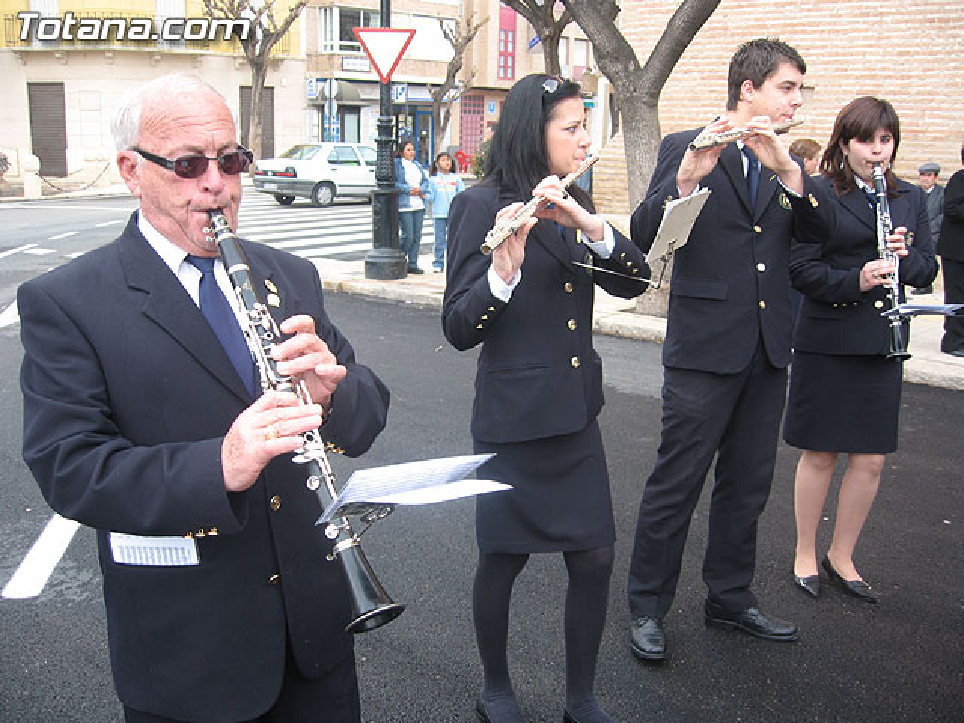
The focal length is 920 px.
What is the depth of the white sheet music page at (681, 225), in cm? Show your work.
Edge pixels: (709, 189), (645, 261)
Actual size: about 32.5 cm
Size in the image = sqrt((709 - 645)^2 + (261 - 189)^2) = 96 px
Distance from the camera = focal length * actual size / size in the image = 920 * 32.5 / 96 = 311.5 cm
